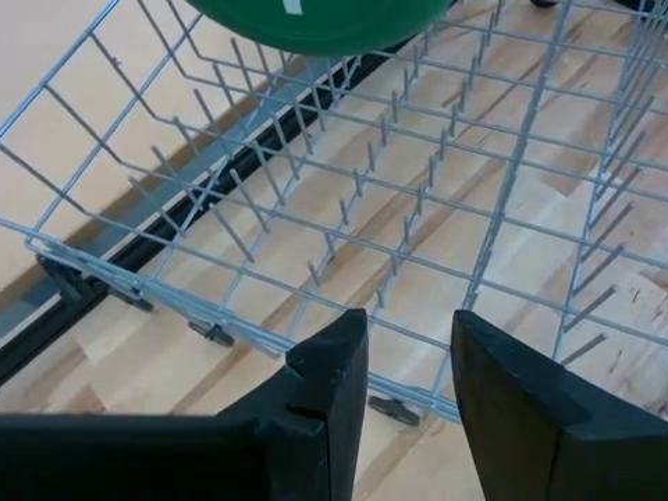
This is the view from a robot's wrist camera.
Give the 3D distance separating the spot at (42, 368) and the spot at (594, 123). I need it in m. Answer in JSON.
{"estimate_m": 0.619}
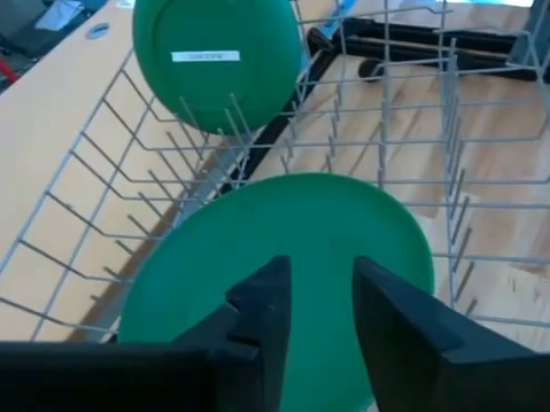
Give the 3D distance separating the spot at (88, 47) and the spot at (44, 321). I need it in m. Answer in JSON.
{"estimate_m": 0.668}
